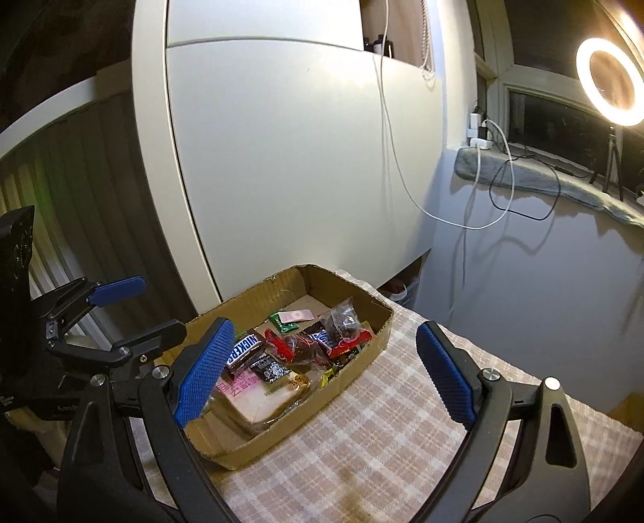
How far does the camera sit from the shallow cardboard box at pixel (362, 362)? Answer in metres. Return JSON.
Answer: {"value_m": 0.249}
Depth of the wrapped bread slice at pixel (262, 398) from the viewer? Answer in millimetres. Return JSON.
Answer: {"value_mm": 207}
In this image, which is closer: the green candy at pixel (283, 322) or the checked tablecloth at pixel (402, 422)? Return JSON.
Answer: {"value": "checked tablecloth"}
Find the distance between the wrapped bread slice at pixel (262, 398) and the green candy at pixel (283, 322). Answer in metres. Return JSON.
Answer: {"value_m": 0.130}
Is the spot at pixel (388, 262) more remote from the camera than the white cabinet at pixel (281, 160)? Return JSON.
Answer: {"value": true}
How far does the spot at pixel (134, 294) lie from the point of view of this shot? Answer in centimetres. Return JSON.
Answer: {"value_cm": 17.3}
